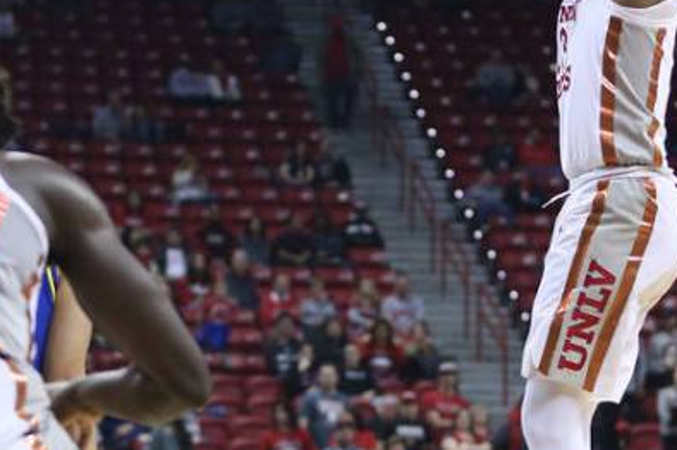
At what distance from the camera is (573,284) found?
6.43 metres

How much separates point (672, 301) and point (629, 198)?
1607cm

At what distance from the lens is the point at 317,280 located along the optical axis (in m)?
21.3

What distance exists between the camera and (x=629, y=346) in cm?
644

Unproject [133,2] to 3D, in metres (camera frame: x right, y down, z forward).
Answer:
(-2.49, -2.70, 28.36)

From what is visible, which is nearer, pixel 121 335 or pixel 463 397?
pixel 121 335

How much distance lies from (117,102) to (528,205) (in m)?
4.56

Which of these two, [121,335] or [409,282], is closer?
[121,335]

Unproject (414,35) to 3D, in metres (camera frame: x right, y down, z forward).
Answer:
(0.94, -2.33, 28.79)

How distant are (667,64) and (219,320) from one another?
14.1 m

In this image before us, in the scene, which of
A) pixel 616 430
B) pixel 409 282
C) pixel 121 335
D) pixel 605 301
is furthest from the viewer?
pixel 409 282

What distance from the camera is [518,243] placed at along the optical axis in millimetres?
24073

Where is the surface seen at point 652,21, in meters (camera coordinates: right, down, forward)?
(0.86, -0.56, 6.47)

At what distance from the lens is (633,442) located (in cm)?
2011

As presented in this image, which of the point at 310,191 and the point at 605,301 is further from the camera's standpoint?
the point at 310,191

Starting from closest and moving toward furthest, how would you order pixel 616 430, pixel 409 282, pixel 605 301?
pixel 605 301 < pixel 616 430 < pixel 409 282

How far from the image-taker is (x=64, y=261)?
423cm

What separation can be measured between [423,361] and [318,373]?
136cm

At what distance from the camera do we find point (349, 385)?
19.7 m

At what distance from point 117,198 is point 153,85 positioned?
11.7 feet

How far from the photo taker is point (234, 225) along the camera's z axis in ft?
76.0

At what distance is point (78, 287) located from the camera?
423 centimetres

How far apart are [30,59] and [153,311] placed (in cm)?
2250
